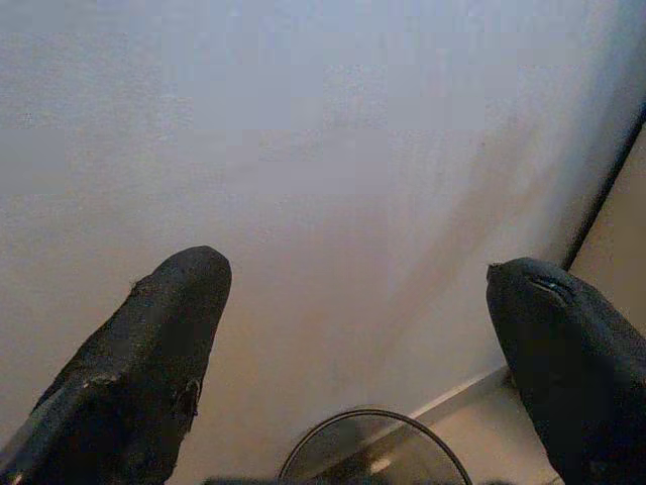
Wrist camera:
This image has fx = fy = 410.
**Question:** Depth-wise, pixel (261, 122) or pixel (437, 449): which comes first?
**Answer:** Pixel (261, 122).

**Question:** Distance from camera to pixel (295, 216): does it exceed 50 cm? Return a boolean.
**Answer:** False

**Question:** Please report the distance between the lens and pixel (187, 78).
**Answer:** Around 20 cm.

**Question:** distance between pixel (282, 122) and pixel (187, 78)?
**Answer:** Around 6 cm.

**Question:** What's the camera depth reading for pixel (21, 172)?
**Answer:** Around 19 cm.

**Question:** What's the camera depth reading for pixel (174, 342)?
**Answer:** Around 7 cm.

